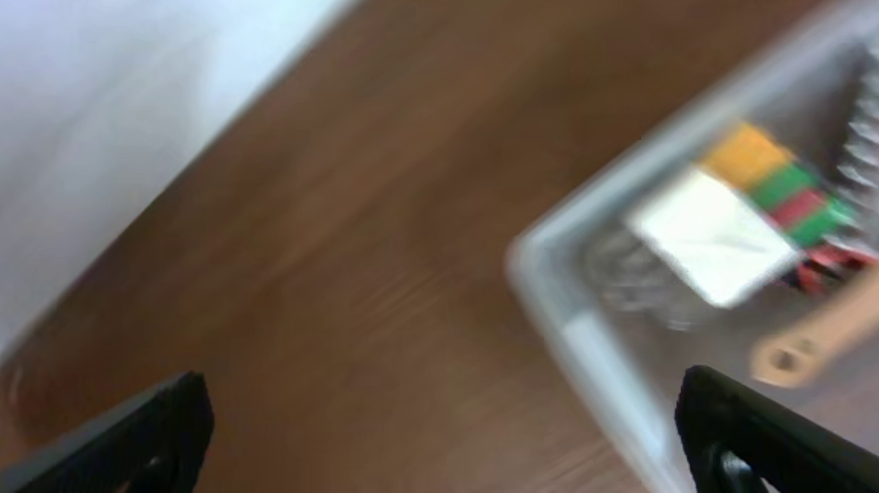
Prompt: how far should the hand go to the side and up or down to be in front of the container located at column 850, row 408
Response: Right: 236 millimetres; down: 152 millimetres.

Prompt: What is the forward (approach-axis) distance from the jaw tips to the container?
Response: 138 millimetres.

